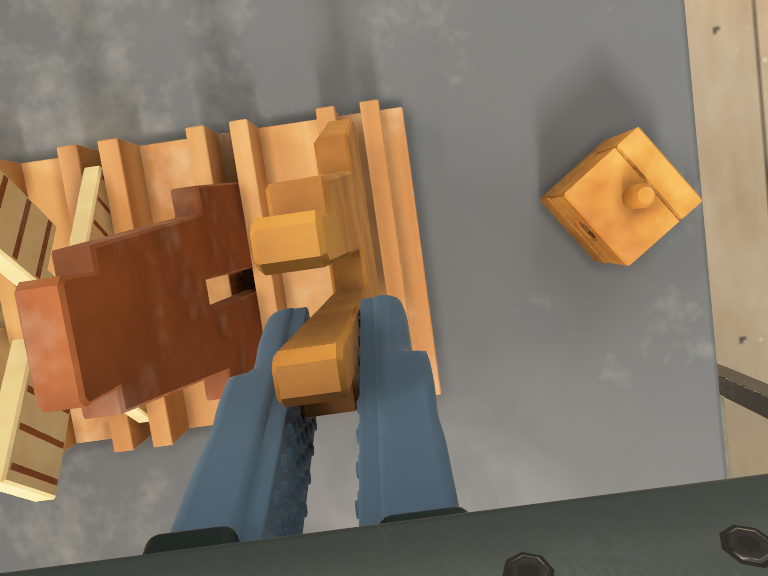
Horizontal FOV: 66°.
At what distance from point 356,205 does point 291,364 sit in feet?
0.369

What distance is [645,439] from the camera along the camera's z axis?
0.360 m

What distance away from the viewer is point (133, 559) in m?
0.064

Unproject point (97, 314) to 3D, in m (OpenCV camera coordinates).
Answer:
(-0.074, 0.007, 0.151)

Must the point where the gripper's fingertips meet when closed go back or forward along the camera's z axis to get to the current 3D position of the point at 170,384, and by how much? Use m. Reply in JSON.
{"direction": "forward", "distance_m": 0.039}

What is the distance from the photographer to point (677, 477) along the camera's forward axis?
0.362m

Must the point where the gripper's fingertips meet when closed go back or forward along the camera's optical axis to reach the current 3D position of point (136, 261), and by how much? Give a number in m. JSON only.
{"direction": "forward", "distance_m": 0.027}

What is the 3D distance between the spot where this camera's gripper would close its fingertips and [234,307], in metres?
0.137

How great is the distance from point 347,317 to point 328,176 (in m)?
0.031

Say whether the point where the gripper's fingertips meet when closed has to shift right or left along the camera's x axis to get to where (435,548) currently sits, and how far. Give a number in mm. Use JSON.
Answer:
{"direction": "right", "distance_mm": 17}

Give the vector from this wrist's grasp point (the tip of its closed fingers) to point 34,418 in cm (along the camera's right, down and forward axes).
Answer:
(-12.6, 3.9, 7.9)

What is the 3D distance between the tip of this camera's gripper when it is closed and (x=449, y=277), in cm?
20.7

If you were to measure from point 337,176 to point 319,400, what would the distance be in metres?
0.063

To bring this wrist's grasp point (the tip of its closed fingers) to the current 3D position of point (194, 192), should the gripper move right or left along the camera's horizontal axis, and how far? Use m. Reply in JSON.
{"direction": "left", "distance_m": 0.069}

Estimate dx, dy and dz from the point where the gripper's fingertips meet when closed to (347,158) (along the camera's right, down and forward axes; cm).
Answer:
(-0.1, -5.8, 5.3)

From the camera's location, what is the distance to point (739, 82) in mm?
1168

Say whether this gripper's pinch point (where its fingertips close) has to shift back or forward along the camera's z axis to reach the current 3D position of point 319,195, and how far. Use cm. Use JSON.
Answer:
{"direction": "back", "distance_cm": 4.0}

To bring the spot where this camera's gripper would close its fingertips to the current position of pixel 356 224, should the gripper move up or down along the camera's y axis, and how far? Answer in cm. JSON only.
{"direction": "up", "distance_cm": 3.3}

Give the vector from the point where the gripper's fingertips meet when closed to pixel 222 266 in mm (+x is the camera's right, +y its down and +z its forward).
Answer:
(-62, -22, 114)

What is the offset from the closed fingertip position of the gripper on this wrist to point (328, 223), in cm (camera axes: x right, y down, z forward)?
(0.1, -2.4, -4.8)
